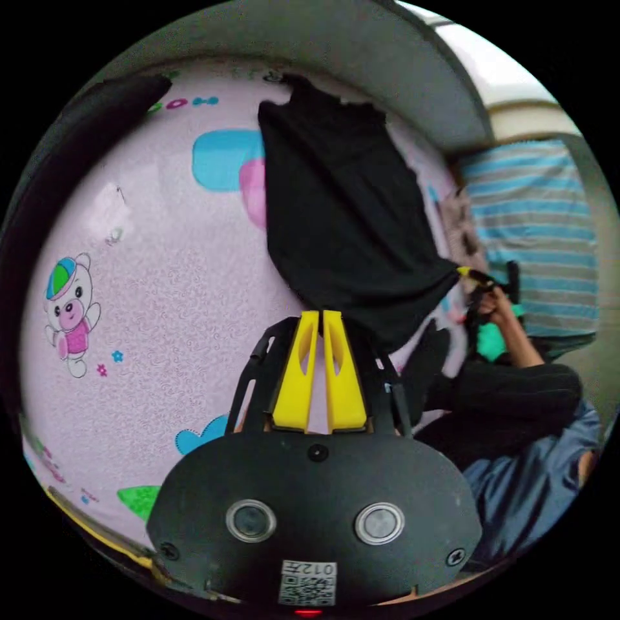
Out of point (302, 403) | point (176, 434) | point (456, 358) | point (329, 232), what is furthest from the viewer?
point (456, 358)

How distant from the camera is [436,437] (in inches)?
12.06

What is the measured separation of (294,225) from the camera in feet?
0.701

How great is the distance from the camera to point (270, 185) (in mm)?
194

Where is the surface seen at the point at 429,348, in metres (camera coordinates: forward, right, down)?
(0.320, 0.238, 0.067)

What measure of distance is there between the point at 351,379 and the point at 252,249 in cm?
17.3

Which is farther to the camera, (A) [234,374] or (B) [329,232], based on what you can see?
(B) [329,232]

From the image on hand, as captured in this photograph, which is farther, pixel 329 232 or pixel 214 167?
pixel 329 232

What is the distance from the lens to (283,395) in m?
0.071

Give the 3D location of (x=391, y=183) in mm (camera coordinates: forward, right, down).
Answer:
(307, 169, -280)

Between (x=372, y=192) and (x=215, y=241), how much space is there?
0.281m

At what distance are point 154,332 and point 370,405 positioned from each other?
19.5 cm

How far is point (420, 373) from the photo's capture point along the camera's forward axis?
0.302 metres

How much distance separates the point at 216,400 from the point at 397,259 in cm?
34.2

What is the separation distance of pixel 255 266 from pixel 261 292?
0.030m

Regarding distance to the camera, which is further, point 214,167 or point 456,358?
point 456,358

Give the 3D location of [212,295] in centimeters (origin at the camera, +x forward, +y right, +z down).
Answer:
(17.1, -10.2, -2.0)

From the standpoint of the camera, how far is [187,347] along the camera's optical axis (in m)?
0.158

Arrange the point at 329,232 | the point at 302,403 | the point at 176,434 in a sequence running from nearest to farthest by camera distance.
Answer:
the point at 302,403 < the point at 176,434 < the point at 329,232

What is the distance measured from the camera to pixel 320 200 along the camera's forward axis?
23.1cm

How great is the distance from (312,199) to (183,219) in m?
0.167

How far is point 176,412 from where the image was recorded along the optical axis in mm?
147

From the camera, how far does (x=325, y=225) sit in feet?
0.770
